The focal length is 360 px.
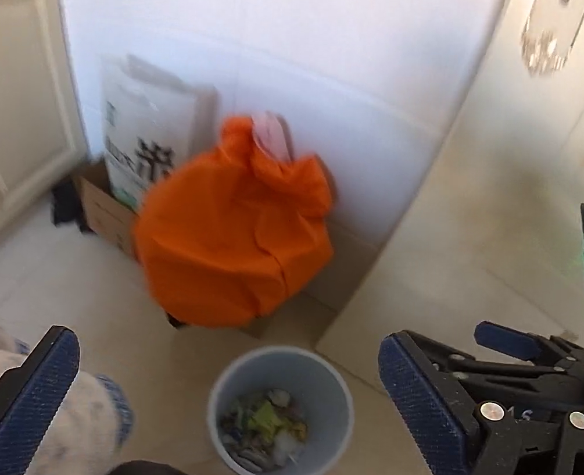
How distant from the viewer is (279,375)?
68.6cm

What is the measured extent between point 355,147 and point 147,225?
0.377 meters

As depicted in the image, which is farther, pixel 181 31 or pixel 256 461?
pixel 256 461

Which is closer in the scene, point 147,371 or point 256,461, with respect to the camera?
point 256,461

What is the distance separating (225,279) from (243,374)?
0.186 meters

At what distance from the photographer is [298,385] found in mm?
698

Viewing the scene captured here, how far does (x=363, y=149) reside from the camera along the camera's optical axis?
0.605 m

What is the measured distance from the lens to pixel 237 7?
506mm

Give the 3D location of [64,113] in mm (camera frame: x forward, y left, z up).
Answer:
(838, 631, 356)

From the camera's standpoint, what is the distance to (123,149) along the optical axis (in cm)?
68.9

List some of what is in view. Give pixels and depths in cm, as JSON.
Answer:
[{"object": "orange bag", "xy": [235, 230], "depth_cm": 62.4}, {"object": "pale blue waste bin", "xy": [328, 448], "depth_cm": 58.1}, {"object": "white paper bag", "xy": [150, 125], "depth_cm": 63.0}]

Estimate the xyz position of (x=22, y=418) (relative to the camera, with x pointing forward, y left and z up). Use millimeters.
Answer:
(60, 61, -44)

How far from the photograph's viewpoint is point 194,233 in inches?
22.89

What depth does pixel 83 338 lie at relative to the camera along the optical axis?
766 mm

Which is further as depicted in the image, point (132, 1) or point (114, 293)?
point (114, 293)

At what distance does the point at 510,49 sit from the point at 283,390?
0.731 m

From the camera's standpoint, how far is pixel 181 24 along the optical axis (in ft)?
1.861

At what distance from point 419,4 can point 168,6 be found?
1.456ft
